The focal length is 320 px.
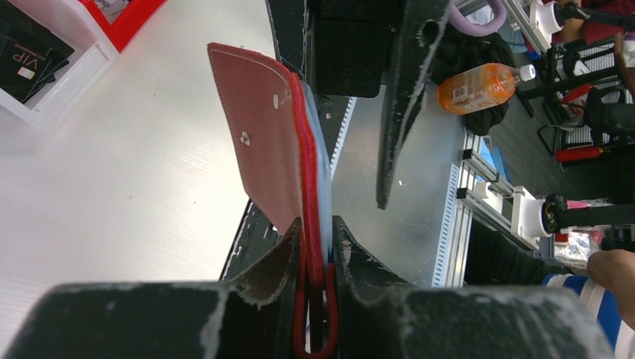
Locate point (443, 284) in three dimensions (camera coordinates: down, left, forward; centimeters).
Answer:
(24.0, -27.9, 74.2)

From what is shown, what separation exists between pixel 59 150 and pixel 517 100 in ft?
12.391

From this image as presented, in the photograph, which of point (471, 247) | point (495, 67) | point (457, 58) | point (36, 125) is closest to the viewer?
point (36, 125)

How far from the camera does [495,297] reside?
0.034 m

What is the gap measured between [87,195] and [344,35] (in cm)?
34.9

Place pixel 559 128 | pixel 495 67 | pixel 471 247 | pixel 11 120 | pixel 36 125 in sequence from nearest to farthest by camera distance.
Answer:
pixel 36 125
pixel 11 120
pixel 495 67
pixel 471 247
pixel 559 128

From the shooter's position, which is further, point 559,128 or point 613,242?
point 559,128

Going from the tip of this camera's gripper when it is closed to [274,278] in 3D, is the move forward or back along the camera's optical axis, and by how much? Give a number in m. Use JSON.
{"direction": "back", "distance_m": 0.071}

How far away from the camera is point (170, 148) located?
42.0 centimetres

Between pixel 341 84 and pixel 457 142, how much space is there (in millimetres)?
734

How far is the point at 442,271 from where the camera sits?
2.444ft

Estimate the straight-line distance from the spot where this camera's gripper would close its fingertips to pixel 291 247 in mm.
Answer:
49

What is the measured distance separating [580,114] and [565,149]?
1.430ft

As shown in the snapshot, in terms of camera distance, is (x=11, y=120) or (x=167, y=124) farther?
(x=167, y=124)

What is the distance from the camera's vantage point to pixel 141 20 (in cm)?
38.4

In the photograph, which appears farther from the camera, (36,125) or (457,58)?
(457,58)

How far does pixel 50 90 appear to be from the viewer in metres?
0.319

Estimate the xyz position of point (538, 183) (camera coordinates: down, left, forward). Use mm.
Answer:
(32, -2268, 3369)

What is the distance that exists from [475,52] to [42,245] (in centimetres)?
89.2

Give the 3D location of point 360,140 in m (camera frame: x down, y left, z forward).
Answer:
(-0.077, -0.073, 0.629)

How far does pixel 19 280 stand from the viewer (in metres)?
0.321

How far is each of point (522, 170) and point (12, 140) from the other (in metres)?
3.624

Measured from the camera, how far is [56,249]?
13.40 inches

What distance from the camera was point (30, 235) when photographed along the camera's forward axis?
32.9cm

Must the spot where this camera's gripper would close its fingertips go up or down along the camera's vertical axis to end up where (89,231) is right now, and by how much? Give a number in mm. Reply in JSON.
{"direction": "down", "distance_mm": 39}

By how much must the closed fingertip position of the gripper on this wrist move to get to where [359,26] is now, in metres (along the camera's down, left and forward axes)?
(-0.097, -0.021, 0.015)

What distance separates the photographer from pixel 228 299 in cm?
3.7
